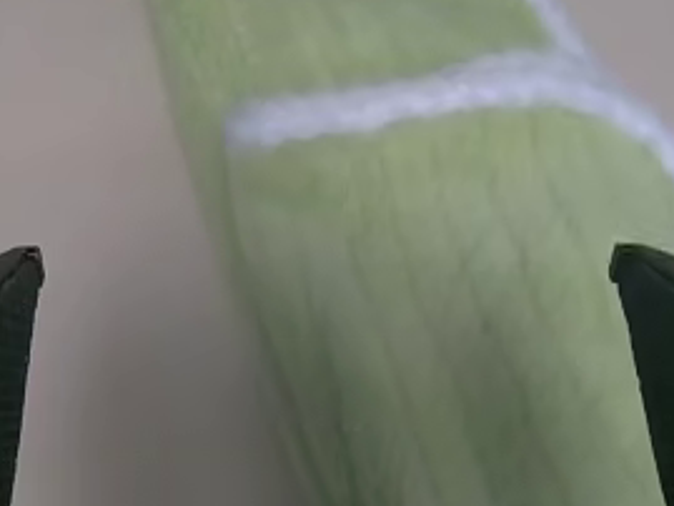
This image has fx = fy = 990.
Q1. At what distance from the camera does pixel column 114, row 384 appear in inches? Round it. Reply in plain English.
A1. I'd say 9 inches.

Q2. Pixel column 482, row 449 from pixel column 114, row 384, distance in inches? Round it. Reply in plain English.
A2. Approximately 3 inches.

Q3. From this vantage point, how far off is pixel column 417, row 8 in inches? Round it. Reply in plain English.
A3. 11 inches from the camera.

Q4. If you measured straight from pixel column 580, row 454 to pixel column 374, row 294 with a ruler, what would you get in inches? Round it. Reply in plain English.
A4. Somewhere around 2 inches.

